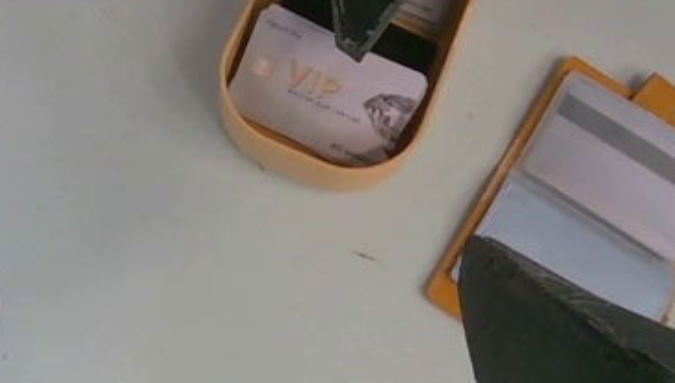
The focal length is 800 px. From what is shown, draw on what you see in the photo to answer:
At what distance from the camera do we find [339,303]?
392mm

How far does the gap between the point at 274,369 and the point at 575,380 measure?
0.936 ft

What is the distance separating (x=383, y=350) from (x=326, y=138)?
0.10 metres

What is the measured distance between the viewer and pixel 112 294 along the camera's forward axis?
0.37m

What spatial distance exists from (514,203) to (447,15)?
0.10 metres

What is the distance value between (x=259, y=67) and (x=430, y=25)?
93mm

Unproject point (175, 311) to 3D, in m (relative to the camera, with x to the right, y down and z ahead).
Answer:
(-0.078, 0.057, 0.377)

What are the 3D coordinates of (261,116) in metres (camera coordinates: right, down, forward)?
(-0.038, -0.037, 0.387)

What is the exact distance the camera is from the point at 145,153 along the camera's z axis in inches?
15.65

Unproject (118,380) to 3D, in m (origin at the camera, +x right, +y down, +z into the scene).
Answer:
(-0.102, 0.087, 0.364)

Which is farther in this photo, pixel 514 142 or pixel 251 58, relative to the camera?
pixel 514 142

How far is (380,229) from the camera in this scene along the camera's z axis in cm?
40.5

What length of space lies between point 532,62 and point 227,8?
0.552 ft

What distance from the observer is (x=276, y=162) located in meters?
0.39

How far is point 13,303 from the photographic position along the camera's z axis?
0.36 meters

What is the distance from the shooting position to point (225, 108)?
384 mm

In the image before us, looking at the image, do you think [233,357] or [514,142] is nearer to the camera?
[233,357]

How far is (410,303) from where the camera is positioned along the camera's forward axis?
397 mm

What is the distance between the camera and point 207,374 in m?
0.37

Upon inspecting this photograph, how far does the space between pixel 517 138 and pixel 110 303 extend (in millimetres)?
223
